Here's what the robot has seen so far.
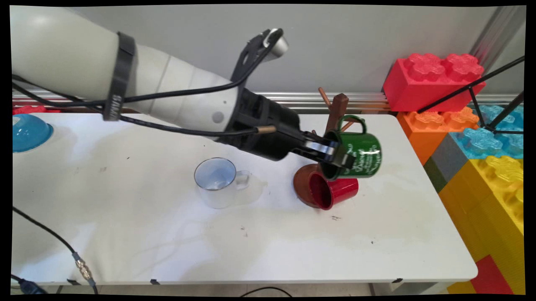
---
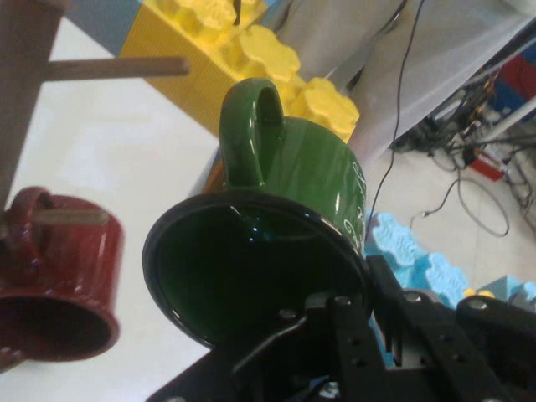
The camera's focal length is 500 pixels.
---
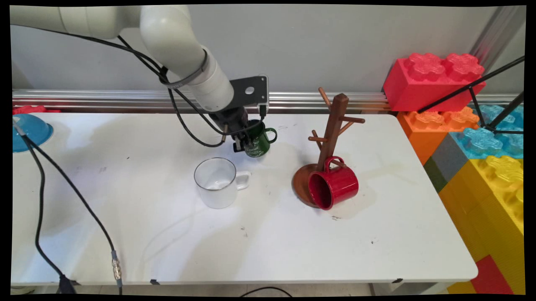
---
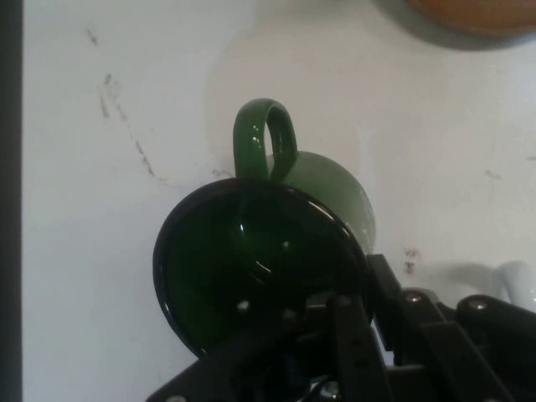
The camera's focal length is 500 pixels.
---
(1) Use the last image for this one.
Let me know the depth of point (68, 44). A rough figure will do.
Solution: 35 centimeters
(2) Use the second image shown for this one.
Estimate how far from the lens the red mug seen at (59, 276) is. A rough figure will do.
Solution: 32 centimeters
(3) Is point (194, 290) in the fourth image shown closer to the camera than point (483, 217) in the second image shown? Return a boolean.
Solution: True
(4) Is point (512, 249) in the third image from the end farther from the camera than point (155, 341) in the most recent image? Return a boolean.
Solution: True
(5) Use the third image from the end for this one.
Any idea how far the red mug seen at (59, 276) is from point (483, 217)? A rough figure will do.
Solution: 201 centimeters
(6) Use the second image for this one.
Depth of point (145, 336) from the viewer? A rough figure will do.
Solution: 46 centimeters
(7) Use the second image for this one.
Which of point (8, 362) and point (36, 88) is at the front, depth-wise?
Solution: Point (36, 88)
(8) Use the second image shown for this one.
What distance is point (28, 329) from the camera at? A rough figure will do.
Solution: 37 centimeters
